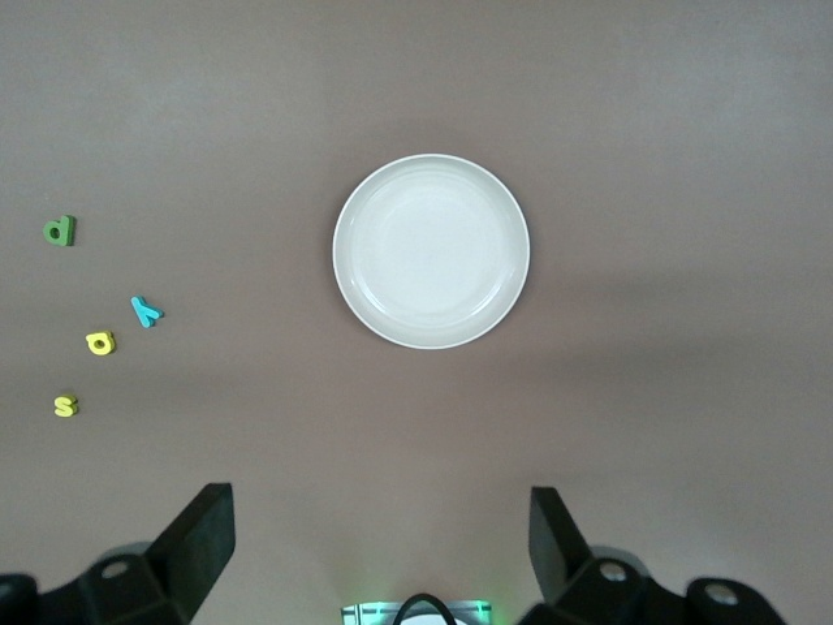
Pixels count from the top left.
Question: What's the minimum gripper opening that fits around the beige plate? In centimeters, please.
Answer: 20.0

